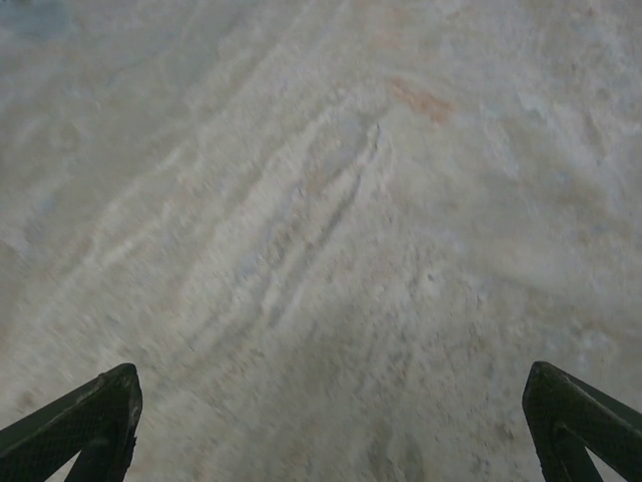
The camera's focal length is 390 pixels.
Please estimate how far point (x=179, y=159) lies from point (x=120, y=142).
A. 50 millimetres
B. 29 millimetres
A.
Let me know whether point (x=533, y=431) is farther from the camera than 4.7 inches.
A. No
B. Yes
A.
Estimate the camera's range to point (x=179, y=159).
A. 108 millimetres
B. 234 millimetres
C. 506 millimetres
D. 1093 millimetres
B.
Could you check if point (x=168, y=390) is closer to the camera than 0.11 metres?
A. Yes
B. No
B.
